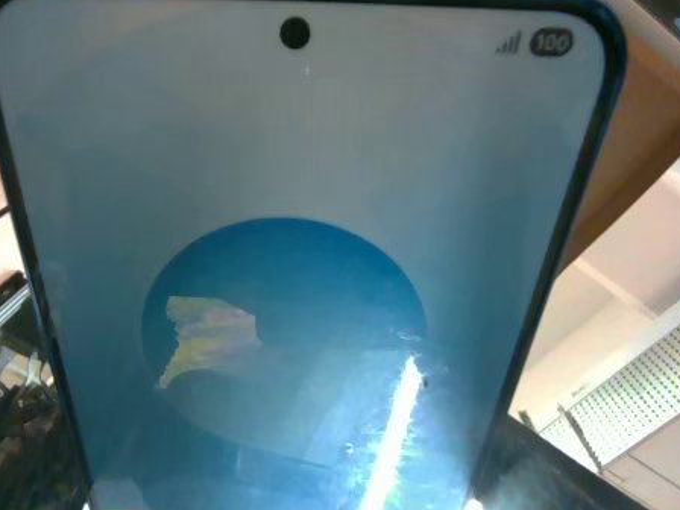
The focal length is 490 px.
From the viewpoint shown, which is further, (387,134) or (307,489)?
(307,489)

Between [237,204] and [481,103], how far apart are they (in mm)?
34

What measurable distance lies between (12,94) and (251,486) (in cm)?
7.5

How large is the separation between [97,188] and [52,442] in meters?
0.043

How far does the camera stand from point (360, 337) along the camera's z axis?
77 mm

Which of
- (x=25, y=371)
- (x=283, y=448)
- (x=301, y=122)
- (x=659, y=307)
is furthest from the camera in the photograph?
(x=659, y=307)

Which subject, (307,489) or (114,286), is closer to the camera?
(114,286)

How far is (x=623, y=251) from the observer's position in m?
2.672

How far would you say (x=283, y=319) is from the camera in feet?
0.244

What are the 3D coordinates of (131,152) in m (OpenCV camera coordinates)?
(-0.027, -0.013, 0.062)

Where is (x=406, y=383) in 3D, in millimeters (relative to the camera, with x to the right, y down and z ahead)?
(10, 21, 81)

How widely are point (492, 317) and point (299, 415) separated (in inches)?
1.38

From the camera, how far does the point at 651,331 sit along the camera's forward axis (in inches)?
110.62

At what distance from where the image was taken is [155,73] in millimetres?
58

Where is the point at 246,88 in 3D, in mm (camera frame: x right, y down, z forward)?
(-12, -20, 60)

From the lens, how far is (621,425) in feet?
9.096

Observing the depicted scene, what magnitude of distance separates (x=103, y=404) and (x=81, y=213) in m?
0.035

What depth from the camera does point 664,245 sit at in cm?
265.1

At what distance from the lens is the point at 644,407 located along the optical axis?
2.701 meters

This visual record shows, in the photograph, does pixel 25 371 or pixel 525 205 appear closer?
pixel 525 205

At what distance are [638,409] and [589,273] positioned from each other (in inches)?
29.25

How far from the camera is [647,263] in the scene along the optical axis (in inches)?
105.99

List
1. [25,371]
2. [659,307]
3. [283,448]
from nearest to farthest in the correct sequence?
[283,448]
[25,371]
[659,307]
